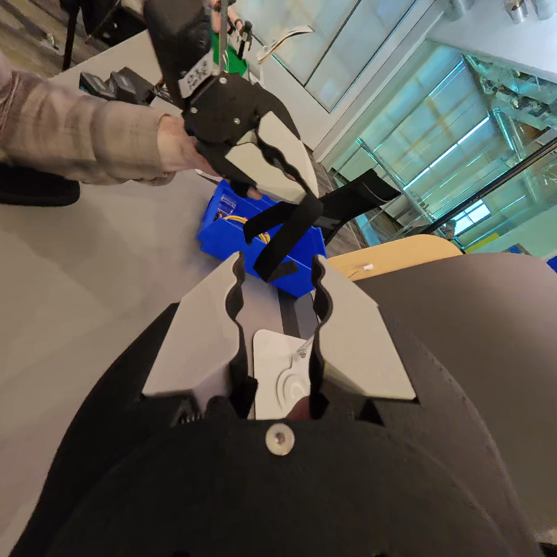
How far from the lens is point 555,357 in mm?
289

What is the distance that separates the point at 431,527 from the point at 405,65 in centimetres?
569.4

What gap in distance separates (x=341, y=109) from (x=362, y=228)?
8.063 ft

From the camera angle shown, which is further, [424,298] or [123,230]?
[123,230]

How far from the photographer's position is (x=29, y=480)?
20.0cm

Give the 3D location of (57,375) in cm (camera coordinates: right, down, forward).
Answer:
(-23.3, 10.3, 24.6)

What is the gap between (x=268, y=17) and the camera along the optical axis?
11.614 feet

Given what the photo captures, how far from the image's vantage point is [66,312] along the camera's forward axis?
0.925 feet

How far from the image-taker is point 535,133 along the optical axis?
3937mm

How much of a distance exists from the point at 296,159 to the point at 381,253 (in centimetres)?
23.1

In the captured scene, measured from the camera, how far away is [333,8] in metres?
3.56

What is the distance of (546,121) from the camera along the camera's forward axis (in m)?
3.45

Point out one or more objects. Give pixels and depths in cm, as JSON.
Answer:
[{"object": "grey table", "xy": [75, 271], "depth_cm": 31.3}, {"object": "strap", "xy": [286, 235], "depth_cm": 20.3}, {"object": "blue bin", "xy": [228, 238], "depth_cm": 44.7}]

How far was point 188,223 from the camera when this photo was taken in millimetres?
501

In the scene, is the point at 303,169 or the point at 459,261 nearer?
the point at 303,169

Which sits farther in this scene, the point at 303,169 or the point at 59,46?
the point at 59,46

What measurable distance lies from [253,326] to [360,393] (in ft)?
1.31

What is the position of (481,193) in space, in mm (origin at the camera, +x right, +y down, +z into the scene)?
(1214, -511, 1398)
